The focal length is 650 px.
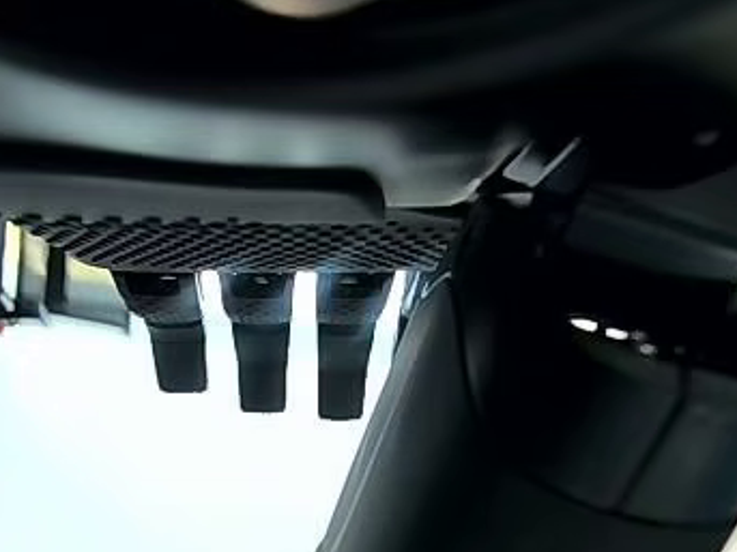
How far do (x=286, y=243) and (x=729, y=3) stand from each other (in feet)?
0.263

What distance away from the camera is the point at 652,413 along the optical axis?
0.063 meters

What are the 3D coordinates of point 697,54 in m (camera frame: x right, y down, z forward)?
(0.029, -0.019, 0.065)

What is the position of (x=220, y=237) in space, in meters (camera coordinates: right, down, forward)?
(-0.028, -0.007, 0.122)

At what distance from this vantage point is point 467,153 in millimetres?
69

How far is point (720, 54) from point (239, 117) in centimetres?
6.3

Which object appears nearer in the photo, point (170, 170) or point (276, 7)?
point (276, 7)

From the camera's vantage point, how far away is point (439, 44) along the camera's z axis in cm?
6.7

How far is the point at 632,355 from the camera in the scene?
0.208 ft

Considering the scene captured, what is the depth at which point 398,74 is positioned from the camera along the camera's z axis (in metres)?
0.068

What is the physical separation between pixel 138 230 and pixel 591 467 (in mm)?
74

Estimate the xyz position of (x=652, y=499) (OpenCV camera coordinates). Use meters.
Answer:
(0.028, 0.022, 0.065)

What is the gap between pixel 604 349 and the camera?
0.064 meters

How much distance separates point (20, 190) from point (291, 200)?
58 millimetres

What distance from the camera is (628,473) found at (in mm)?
64

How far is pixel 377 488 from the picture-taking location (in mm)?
75

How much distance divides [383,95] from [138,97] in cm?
5.1

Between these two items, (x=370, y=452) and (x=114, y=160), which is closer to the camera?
(x=370, y=452)

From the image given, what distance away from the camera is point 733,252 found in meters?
0.070

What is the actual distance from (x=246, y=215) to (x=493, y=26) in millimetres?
39

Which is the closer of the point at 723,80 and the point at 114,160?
the point at 723,80
